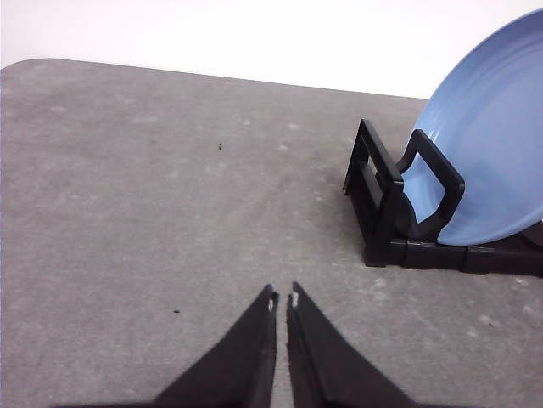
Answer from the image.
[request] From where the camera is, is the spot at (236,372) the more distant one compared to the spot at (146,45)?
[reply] No
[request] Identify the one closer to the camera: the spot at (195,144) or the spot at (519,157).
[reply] The spot at (519,157)
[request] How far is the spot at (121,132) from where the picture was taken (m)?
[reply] 0.464 metres
